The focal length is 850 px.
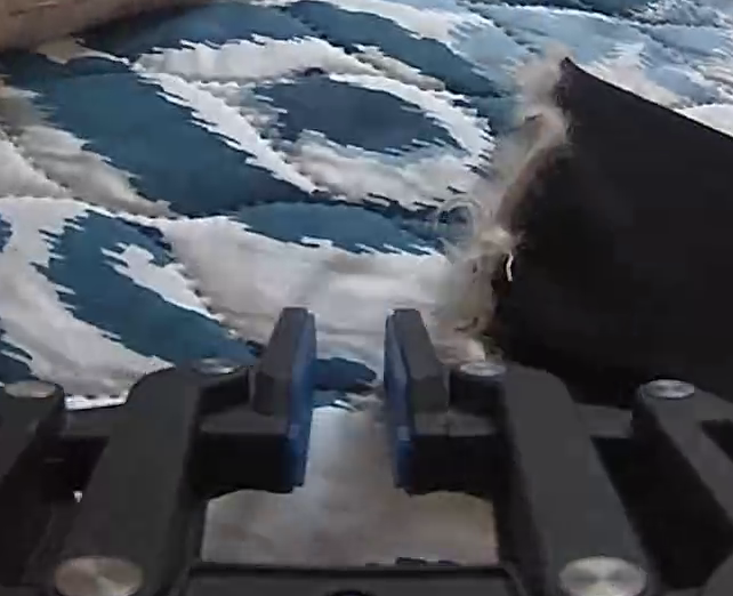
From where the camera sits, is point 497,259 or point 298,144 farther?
point 298,144

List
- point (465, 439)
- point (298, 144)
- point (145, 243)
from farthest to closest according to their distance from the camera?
point (298, 144) → point (145, 243) → point (465, 439)

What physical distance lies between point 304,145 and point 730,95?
0.481ft

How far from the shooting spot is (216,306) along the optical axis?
172mm

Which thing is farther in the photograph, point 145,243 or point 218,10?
point 218,10

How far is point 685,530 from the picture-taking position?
7.8cm

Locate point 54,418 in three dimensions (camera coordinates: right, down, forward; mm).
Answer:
(-34, 14, 90)

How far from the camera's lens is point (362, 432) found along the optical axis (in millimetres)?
162

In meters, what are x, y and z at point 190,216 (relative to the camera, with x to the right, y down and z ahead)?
(-0.039, -0.017, 0.184)

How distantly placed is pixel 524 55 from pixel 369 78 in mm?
51

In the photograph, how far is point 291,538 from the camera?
149 mm

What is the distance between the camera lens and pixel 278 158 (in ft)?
0.65

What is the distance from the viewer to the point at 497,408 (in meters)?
0.10

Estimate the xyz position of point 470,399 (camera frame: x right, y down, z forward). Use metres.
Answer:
(0.013, 0.013, 0.109)

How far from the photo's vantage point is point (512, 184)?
0.19 m

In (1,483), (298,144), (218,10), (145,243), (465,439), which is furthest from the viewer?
(218,10)

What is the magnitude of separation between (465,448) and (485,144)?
0.13 meters

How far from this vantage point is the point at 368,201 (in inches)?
7.70

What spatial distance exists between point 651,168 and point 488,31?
0.229ft

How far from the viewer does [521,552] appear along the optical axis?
71 millimetres

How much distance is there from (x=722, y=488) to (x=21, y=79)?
0.618 ft

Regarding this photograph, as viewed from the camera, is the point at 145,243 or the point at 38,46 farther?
the point at 38,46
